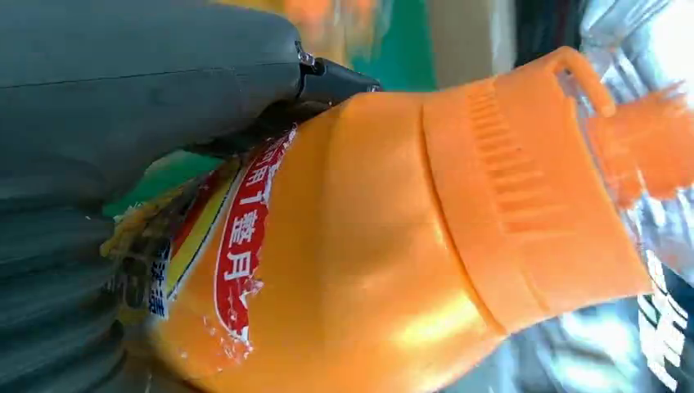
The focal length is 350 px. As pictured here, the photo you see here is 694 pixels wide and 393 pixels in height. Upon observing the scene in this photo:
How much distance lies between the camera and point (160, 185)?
0.883ft

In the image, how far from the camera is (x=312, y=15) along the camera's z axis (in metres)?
0.398

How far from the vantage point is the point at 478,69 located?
0.662m

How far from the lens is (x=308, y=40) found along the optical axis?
0.395 m
